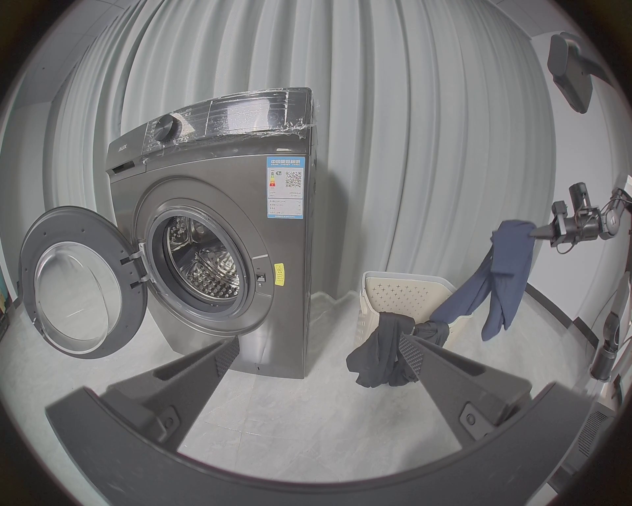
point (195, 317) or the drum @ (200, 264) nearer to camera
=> Point (195, 317).
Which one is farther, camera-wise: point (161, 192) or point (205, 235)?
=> Point (205, 235).
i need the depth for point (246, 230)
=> 0.328 m.
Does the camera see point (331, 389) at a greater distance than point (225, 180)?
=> Yes.
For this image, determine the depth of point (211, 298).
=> 0.491 m.
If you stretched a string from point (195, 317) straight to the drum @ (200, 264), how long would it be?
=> 0.307 m.
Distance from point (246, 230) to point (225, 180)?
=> 0.107 m.
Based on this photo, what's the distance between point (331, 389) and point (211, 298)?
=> 0.536 m.
